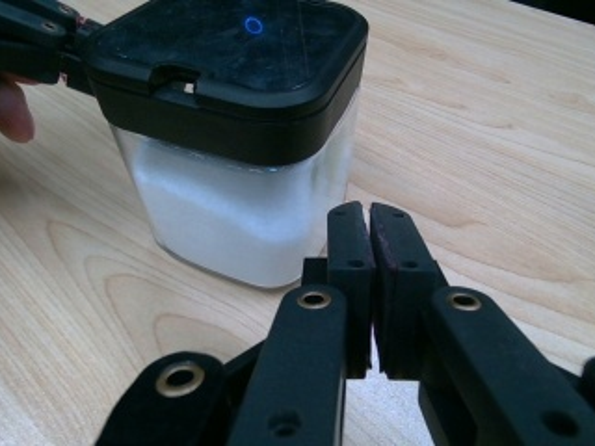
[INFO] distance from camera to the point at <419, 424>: 12.9 centimeters
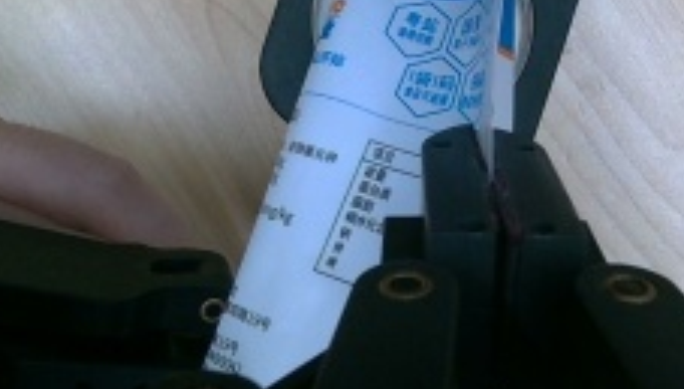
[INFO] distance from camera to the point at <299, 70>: 16.7 centimeters
